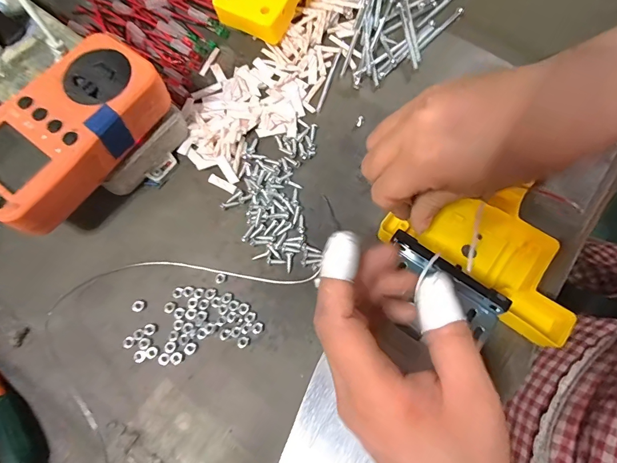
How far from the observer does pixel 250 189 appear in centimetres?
27.9

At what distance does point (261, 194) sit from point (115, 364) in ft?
0.482

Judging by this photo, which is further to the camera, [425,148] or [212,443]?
[212,443]

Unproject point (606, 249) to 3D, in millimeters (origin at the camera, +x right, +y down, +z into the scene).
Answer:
(301, 18, 390)

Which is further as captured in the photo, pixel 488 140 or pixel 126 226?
pixel 126 226

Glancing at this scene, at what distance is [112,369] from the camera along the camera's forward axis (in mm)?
242

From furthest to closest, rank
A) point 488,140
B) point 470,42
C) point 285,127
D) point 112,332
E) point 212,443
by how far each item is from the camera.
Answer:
point 470,42, point 285,127, point 112,332, point 212,443, point 488,140

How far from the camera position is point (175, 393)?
23.7 cm

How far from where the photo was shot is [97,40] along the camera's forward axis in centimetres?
24.0

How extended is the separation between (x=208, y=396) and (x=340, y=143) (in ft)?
0.659

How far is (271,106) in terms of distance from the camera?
0.299 meters

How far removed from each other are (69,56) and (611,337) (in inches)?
16.86

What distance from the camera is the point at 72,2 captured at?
0.341m

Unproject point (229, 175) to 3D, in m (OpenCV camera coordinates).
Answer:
(-0.058, -0.042, 0.282)

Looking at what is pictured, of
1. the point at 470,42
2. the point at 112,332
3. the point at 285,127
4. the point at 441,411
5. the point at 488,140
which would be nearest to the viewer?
the point at 441,411

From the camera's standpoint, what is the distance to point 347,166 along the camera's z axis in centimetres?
29.1

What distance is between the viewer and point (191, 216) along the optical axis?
275 millimetres

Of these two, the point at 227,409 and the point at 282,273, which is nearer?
the point at 227,409

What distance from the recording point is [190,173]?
0.284 metres

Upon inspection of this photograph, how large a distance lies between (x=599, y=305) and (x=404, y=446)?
0.229 m

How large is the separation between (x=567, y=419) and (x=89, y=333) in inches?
12.83

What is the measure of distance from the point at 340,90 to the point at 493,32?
0.146m

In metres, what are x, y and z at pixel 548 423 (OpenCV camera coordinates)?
(0.169, 0.136, 0.273)
